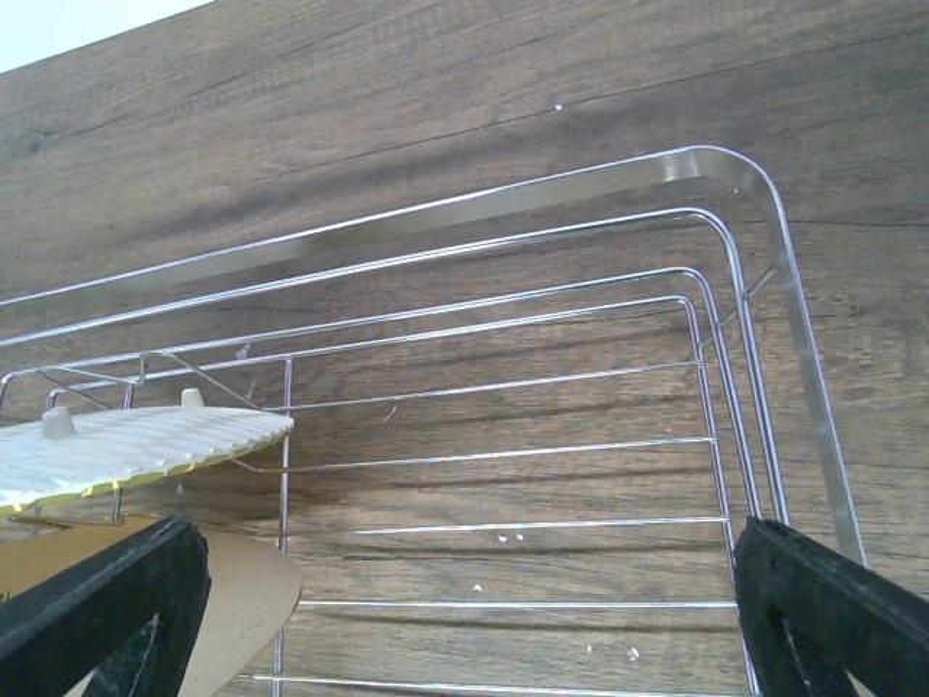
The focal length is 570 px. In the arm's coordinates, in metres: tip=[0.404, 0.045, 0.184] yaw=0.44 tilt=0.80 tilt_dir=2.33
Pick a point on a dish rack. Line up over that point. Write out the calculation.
Dish rack: pixel (553, 558)
Where the gripper would land: (588, 540)
Offset right in the image ≈ -0.016 m
Offset up in the image ≈ -0.008 m
Image right, in the arm's axes = (cos(yaw), sin(yaw)) = (cos(0.44), sin(0.44)) = (0.905, 0.426)
Image up, in the arm's axes = (-sin(yaw), cos(yaw)) = (-0.426, 0.905)
Move = offset right × image right + offset up × image up = -0.016 × (0.905, 0.426) + (-0.008) × (-0.426, 0.905) = (-0.011, -0.014) m
Goal = tip + move = (0.404, 0.045) + (-0.011, -0.014) = (0.393, 0.031) m
Length of the move = √((-0.011)² + (-0.014)²) = 0.018 m
Already lined up (within 0.02 m)? 0.018 < 0.02, so yes
